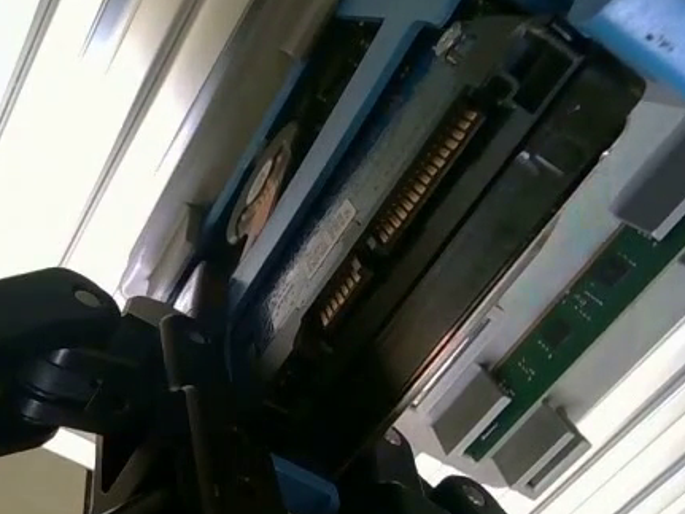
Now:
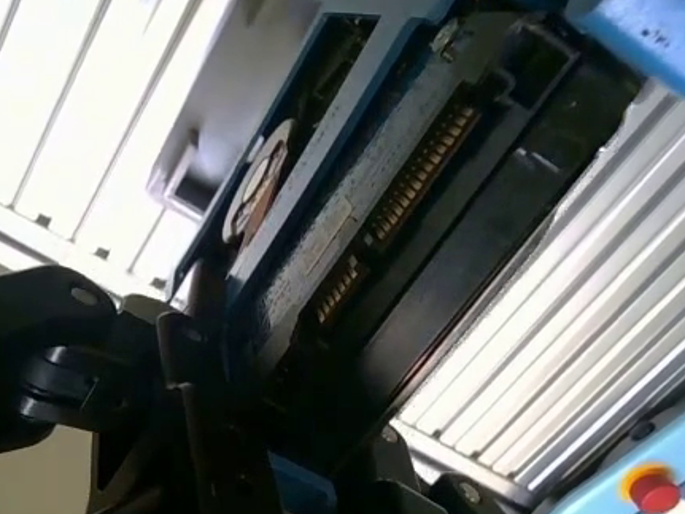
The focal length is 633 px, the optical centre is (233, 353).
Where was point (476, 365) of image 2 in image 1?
[583, 512]
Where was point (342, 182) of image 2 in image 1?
moved
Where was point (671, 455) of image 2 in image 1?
out of view
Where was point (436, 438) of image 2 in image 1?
out of view
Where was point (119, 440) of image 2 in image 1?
on the gripper
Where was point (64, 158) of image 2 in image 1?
out of view
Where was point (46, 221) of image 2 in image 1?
out of view
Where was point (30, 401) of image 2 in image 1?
on the gripper
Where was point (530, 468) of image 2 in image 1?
out of view
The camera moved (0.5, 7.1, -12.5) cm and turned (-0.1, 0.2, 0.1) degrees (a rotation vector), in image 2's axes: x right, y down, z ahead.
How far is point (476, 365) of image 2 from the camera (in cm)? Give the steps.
Same point in image 1: (583, 512)
Lens distortion: small
Corrected for the turn = (583, 512) rotated by (0.1, -0.2, -0.1) degrees = (580, 510)
Disparity in y = 510 - 365 = 145 px
Pixels from centre = 510 - 353 = 157 px
Depth = (focal length * move down - pixels from centre * move ahead) / disparity = (633 * 7.1 - 157 * (-12.5)) / 145 = (4494.3 - (-1962.5)) / 145 = 6456.8 / 145 = 44.5 cm
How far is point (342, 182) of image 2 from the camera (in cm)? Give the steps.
Same point in image 1: it moved, so can't triangulate
Depth by eye: about 12.1 cm
